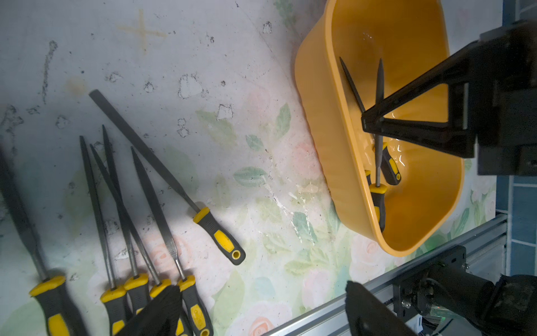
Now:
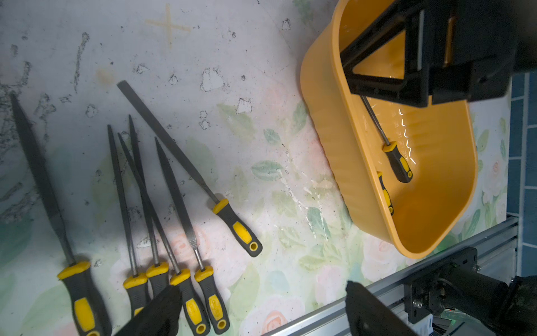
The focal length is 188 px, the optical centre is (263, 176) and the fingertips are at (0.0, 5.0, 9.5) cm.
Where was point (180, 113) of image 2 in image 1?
[157, 121]
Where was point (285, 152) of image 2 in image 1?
[269, 158]
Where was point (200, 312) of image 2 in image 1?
[182, 323]
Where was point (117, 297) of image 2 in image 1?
[95, 310]
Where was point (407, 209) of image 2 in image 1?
[395, 210]
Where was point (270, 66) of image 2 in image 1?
[251, 71]
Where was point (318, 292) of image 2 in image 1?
[305, 297]
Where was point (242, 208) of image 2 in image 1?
[224, 215]
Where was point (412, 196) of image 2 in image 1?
[400, 199]
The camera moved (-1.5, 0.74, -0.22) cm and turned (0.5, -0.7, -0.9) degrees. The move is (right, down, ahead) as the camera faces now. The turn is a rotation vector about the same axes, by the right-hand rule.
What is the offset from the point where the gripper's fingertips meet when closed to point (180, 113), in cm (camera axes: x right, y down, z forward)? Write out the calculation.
Match in image 1: (157, 121)
Lens distortion: small
Without the rotation = (157, 121) rotated by (-0.5, 0.7, 0.9) degrees = (161, 122)
Parallax in x = 161 - 180 = -19 px
Pixels from centre = 161 - 263 = -102 px
Depth = (focal length * move right - pixels from centre * move ahead) / parallax = (188 * (-1.5) - (-102) * (-0.22)) / (-19) = (-282 - 22.44) / (-19) = -304.44 / (-19) = 16.0 cm
Right of the camera: about -7.0 cm
Down from the camera: about -5.0 cm
Offset = (right, down, depth) - fingertips = (-7.0, -5.0, 16.0) - (0.0, 5.0, 9.5) = (-7.0, -10.0, 6.5) cm
If I closed now, would that point be between the fingertips? no
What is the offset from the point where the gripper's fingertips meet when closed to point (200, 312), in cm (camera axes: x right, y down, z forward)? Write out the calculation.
Match in image 1: (182, 323)
Lens distortion: small
Without the rotation = (182, 323) rotated by (-0.5, 0.7, 0.9) degrees = (182, 324)
Parallax in x = 182 - 200 = -18 px
Pixels from centre = 182 - 263 = -81 px
Depth = (focal length * move right - pixels from centre * move ahead) / parallax = (188 * (-1.5) - (-81) * (-0.22)) / (-18) = (-282 - 17.82) / (-18) = -299.82 / (-18) = 16.7 cm
Right of the camera: about -5.6 cm
Down from the camera: about 11.3 cm
Offset = (right, down, depth) - fingertips = (-5.6, 11.3, 16.7) - (0.0, 5.0, 9.5) = (-5.6, 6.3, 7.2) cm
If I closed now, would that point be between the fingertips? no
